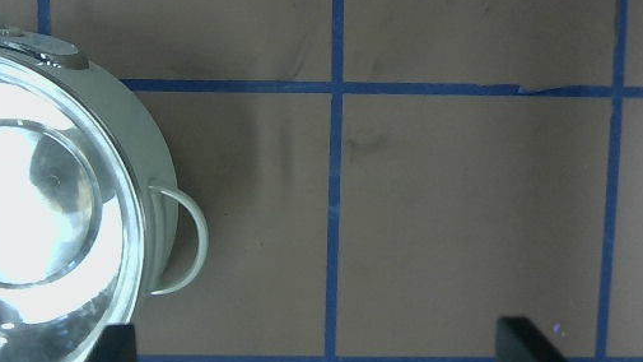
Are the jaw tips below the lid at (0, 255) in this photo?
Yes.
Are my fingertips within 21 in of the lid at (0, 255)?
Yes.
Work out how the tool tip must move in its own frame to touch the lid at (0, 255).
Left by 8.2 in, down by 2.7 in, forward by 10.4 in.
